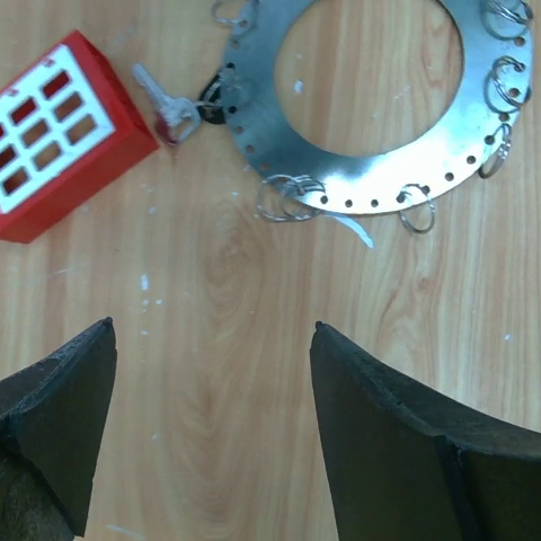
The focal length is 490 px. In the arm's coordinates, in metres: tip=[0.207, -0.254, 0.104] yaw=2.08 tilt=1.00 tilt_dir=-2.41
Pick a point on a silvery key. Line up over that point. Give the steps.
Silvery key: pixel (168, 108)
Going straight down, the gripper lands at: (273, 324)
Error right in the image ≈ -0.055 m
Error up in the image ≈ 0.112 m
Image right, in the arm's axes = (cos(yaw), sin(yaw)) = (cos(2.08), sin(2.08)) = (-0.487, 0.873)
Image up, in the arm's axes = (-sin(yaw), cos(yaw)) = (-0.873, -0.487)
Move = error right × image right + error up × image up = -0.055 × (-0.487, 0.873) + 0.112 × (-0.873, -0.487) = (-0.071, -0.103) m
New position = tip + move = (0.207, -0.254) + (-0.071, -0.103) = (0.136, -0.357) m
Distance to move = √((-0.071)² + (-0.103)²) = 0.125 m
Lined up before the move (within 0.02 m)? 0.125 ≥ 0.02, so no
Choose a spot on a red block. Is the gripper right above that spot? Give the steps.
Red block: pixel (46, 135)
Going straight down, the gripper lands at: (273, 324)
Error right in the image ≈ -0.106 m
Error up in the image ≈ 0.091 m
Image right, in the arm's axes = (cos(yaw), sin(yaw)) = (cos(2.08), sin(2.08)) = (-0.487, 0.873)
Image up, in the arm's axes = (-sin(yaw), cos(yaw)) = (-0.873, -0.487)
Move = error right × image right + error up × image up = -0.106 × (-0.487, 0.873) + 0.091 × (-0.873, -0.487) = (-0.028, -0.137) m
New position = tip + move = (0.207, -0.254) + (-0.028, -0.137) = (0.179, -0.391) m
Distance to move = √((-0.028)² + (-0.137)²) = 0.140 m
Lined up (within 0.02 m)? 0.140 ≥ 0.02, so no
